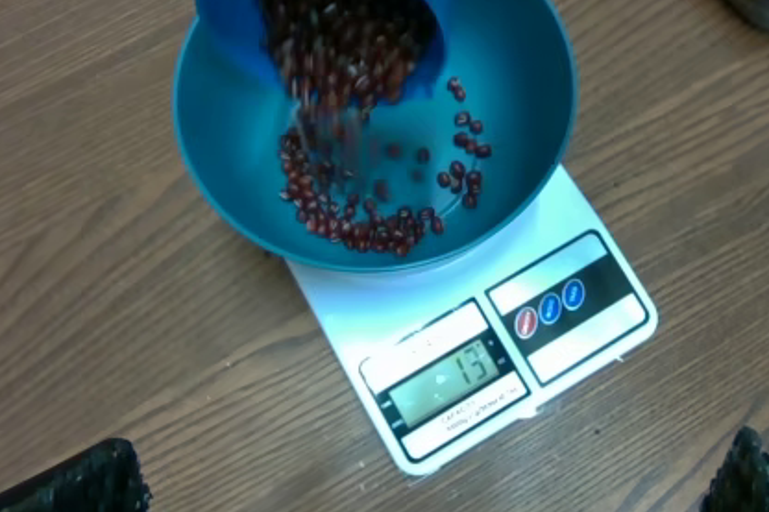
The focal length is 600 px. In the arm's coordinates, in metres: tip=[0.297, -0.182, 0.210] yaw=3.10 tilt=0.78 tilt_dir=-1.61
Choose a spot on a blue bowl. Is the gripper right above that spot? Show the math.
Blue bowl: at (512, 63)
Going straight down, the gripper lands at: (436, 465)
Error right in the picture ~ 0.034 m
Error up in the picture ~ 0.185 m
Picture right, in the arm's axes = (cos(yaw), sin(yaw)) = (cos(3.10), sin(3.10)) = (-0.999, 0.042)
Picture up, in the arm's axes = (-sin(yaw), cos(yaw)) = (-0.042, -0.999)
Move = error right * picture right + error up * picture up = 0.034 * (-0.999, 0.042) + 0.185 * (-0.042, -0.999) = (-0.042, -0.183) m
Goal = tip + move = (0.297, -0.182) + (-0.042, -0.183) = (0.255, -0.365) m
Distance to move = sqrt((-0.042)**2 + (-0.183)**2) = 0.188 m
Lined up (within 0.02 m)? 0.188 >= 0.02, so no
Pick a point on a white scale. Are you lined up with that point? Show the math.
White scale: at (466, 337)
Going straight down, the gripper lands at: (436, 465)
Error right in the picture ~ 0.013 m
Error up in the picture ~ 0.061 m
Picture right, in the arm's axes = (cos(yaw), sin(yaw)) = (cos(3.10), sin(3.10)) = (-0.999, 0.042)
Picture up, in the arm's axes = (-sin(yaw), cos(yaw)) = (-0.042, -0.999)
Move = error right * picture right + error up * picture up = 0.013 * (-0.999, 0.042) + 0.061 * (-0.042, -0.999) = (-0.016, -0.060) m
Goal = tip + move = (0.297, -0.182) + (-0.016, -0.060) = (0.281, -0.242) m
Distance to move = sqrt((-0.016)**2 + (-0.060)**2) = 0.062 m
Lined up (within 0.02 m)? 0.062 >= 0.02, so no
